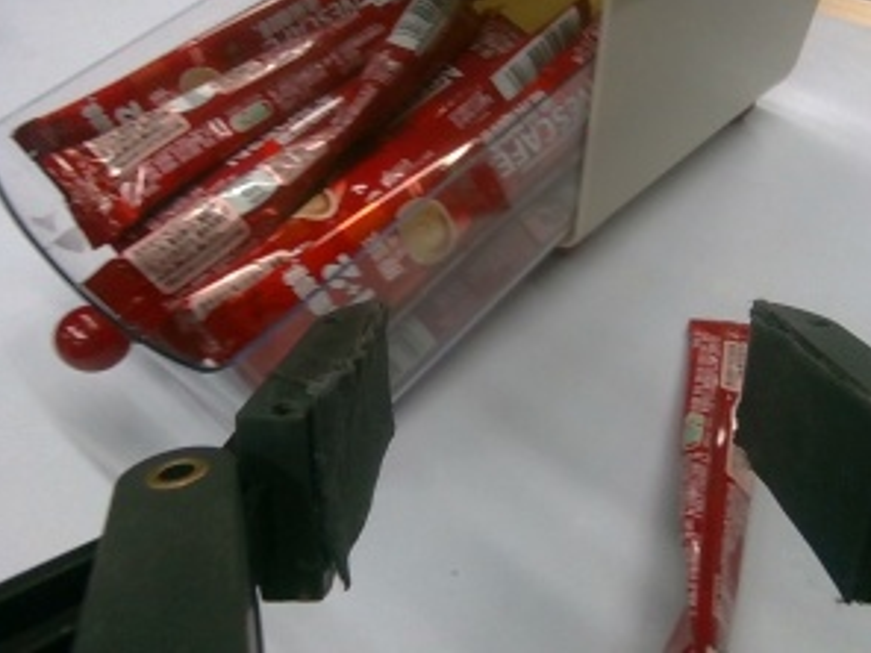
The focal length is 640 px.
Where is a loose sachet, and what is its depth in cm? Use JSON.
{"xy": [713, 492], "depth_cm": 15.2}
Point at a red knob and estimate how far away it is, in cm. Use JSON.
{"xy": [89, 336], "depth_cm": 15.8}
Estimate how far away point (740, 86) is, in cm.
24.6
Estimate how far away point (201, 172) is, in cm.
18.8
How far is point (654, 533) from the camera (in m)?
0.164
